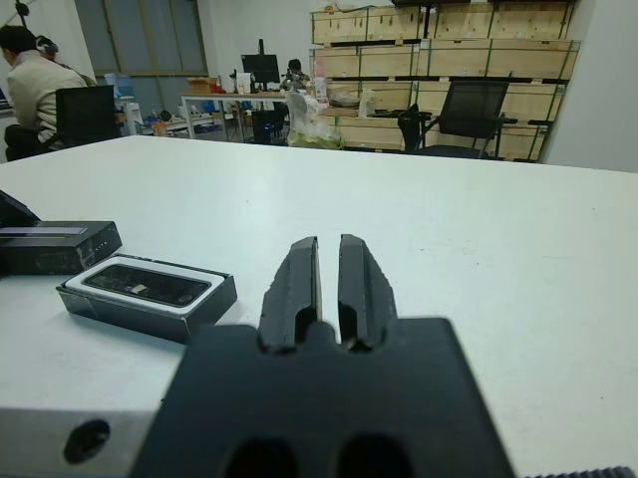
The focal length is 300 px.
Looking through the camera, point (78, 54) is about 3.1 m away.
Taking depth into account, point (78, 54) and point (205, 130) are 1.6 m apart.
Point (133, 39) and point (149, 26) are 0.3 m apart.
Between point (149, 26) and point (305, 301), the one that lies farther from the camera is point (149, 26).
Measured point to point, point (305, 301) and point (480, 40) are 2.7 m apart.
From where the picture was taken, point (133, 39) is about 3.7 m away.
